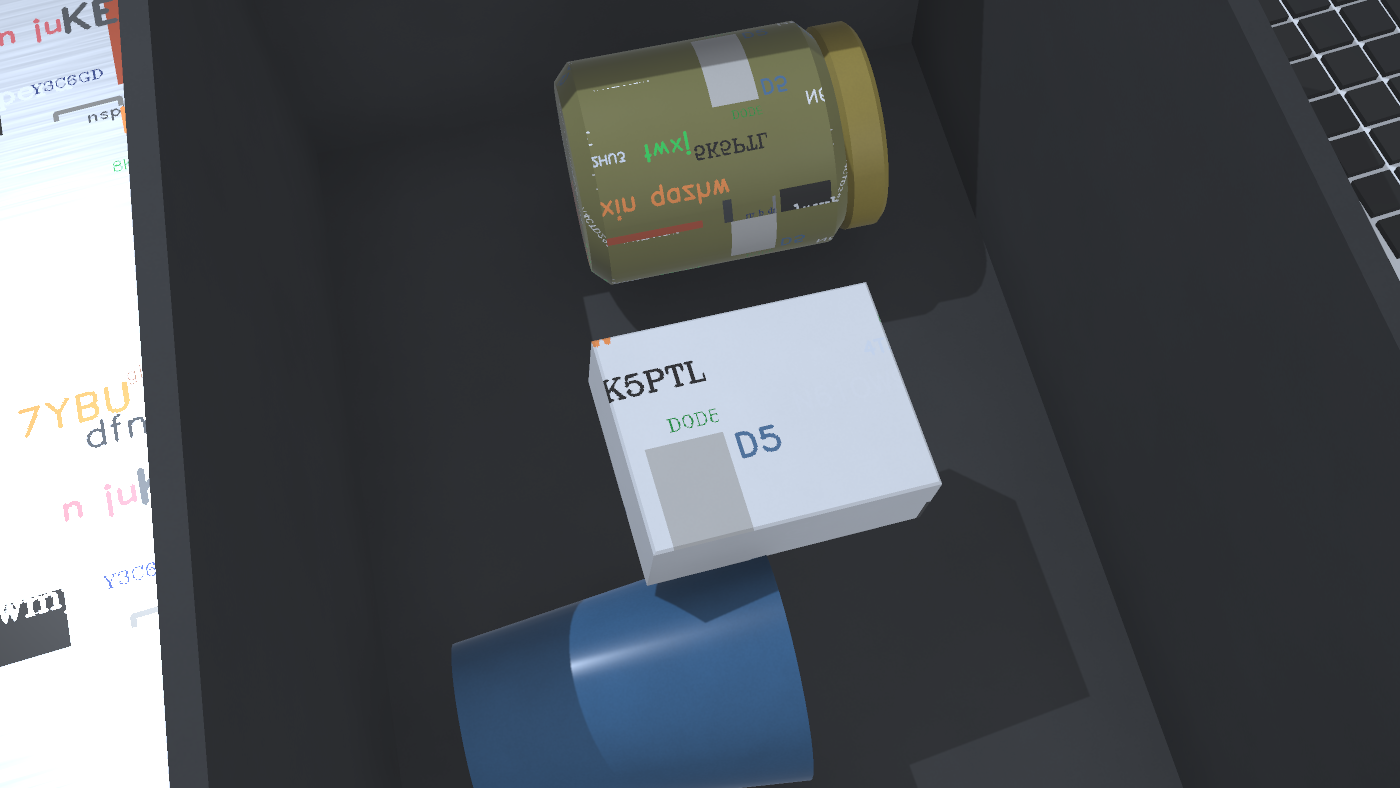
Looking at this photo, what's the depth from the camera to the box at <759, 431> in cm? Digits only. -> 43.4
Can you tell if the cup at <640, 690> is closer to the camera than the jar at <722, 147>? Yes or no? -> yes
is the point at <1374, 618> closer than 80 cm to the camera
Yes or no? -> yes
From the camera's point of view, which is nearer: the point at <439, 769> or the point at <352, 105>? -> point at <439, 769>
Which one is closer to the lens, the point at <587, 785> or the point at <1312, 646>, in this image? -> point at <1312, 646>
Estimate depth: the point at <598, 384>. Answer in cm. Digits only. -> 44.7
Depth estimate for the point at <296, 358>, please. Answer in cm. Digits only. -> 45.1
